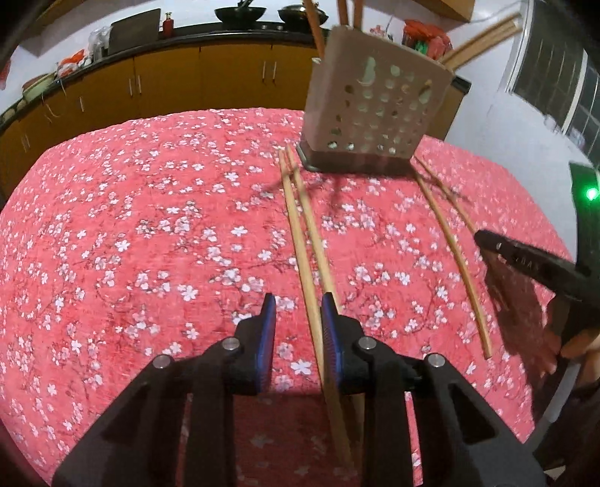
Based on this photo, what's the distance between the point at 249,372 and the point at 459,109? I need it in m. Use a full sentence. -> The vector from the point at 249,372 to the point at 459,109 has a length of 2.214 m.
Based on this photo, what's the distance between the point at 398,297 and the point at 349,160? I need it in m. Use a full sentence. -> The vector from the point at 398,297 to the point at 349,160 has a length of 0.144 m.
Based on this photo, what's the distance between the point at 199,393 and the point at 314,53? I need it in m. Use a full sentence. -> The vector from the point at 199,393 to the point at 314,53 has a length of 1.420 m.
